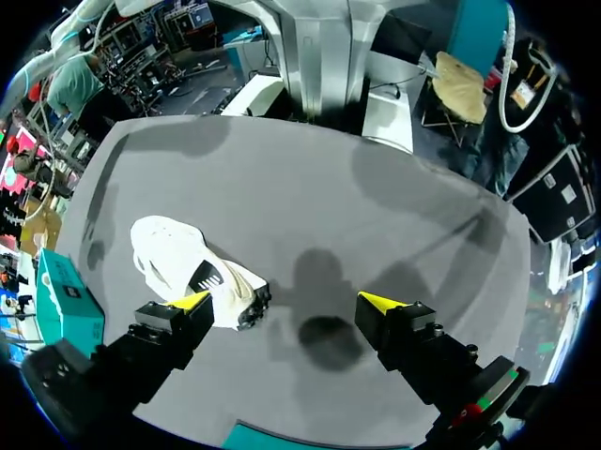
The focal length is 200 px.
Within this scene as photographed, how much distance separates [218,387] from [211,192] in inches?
14.41

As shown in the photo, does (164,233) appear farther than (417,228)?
No

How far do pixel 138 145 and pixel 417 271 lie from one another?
797 mm

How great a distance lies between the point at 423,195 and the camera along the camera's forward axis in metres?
0.323

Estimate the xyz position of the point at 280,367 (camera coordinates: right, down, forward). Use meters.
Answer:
(-0.021, 0.222, 0.249)

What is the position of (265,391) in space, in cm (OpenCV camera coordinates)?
(-4.6, 27.0, 23.4)

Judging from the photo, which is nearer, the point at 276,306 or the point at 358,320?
the point at 358,320

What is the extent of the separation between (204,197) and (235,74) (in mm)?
2326

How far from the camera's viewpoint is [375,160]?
0.356 metres

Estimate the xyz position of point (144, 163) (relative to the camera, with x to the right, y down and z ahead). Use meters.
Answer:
(-0.417, -0.170, 0.419)

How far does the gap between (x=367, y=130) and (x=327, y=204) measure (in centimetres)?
51.4

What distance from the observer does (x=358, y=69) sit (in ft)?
1.677

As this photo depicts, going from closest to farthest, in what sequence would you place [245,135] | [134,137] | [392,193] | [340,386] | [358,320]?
[358,320]
[340,386]
[392,193]
[245,135]
[134,137]

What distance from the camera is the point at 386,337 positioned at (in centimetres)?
7.1

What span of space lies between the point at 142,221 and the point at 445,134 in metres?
2.178

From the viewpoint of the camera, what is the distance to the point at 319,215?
0.327 m

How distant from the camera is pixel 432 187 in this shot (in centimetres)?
32.7

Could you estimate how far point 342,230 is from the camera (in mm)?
316

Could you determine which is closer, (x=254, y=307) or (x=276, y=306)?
(x=254, y=307)

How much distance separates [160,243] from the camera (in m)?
0.248

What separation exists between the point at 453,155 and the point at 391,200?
163.6 centimetres

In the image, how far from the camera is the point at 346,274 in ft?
0.957

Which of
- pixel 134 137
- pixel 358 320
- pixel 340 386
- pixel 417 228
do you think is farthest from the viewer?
pixel 134 137
